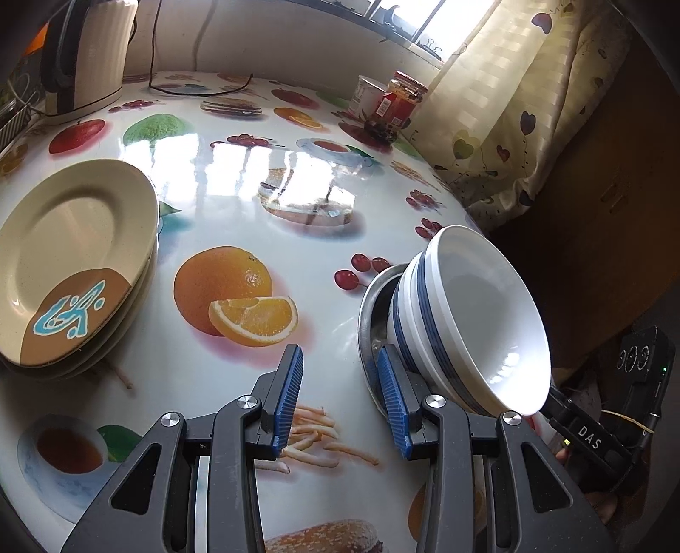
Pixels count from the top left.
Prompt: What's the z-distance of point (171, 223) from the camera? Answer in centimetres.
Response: That's 15.8 centimetres.

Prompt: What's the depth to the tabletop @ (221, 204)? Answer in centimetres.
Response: 18.7 centimetres, roughly.

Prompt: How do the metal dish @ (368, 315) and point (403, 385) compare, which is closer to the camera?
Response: The closer one is point (403, 385).

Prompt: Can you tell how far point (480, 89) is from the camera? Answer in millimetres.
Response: I'd say 402 millimetres.

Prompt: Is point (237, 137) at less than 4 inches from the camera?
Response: no

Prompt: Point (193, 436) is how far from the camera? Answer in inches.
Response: Maybe 2.4 inches.

